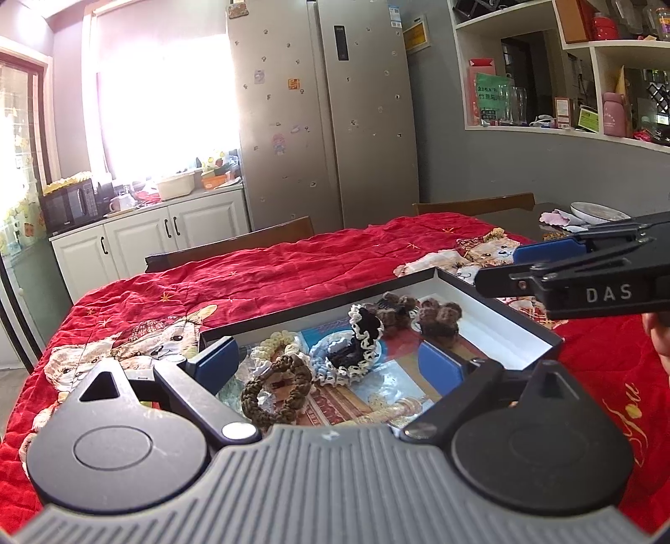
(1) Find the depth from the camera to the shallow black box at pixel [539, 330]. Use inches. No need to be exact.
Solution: The depth is 10 inches.
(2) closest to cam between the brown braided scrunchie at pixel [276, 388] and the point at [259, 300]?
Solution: The brown braided scrunchie at pixel [276, 388] is closer.
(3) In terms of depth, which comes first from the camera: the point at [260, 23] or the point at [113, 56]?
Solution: The point at [260, 23] is in front.
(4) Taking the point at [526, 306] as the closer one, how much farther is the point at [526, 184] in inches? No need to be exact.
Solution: Close to 26 inches.
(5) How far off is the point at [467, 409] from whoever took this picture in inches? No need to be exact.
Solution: I'd say 3 inches.
